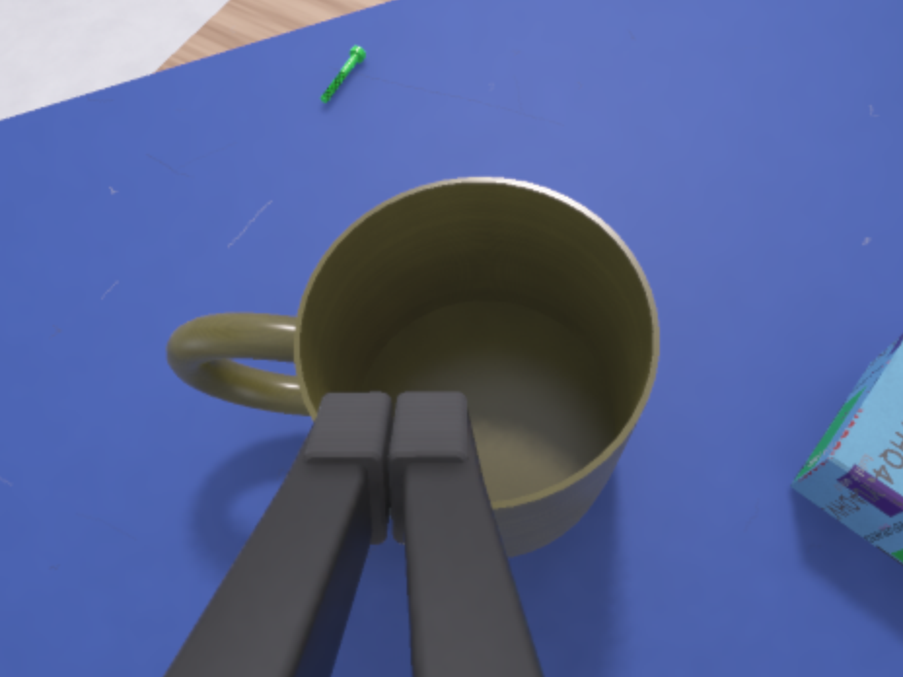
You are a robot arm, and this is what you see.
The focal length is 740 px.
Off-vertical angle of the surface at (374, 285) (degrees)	1°
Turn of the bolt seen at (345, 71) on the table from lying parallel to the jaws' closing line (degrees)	63°
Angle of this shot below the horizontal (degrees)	65°
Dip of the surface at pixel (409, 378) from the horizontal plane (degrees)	0°
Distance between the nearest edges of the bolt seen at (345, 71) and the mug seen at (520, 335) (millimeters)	92 mm
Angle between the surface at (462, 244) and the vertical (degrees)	0°
